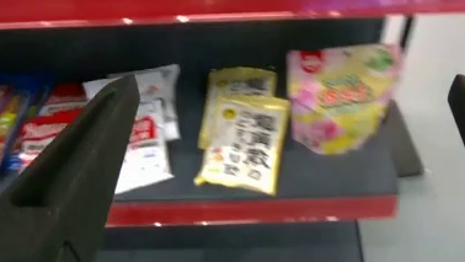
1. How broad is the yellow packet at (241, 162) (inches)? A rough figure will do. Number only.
5
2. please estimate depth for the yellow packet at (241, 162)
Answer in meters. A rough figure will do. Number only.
0.68
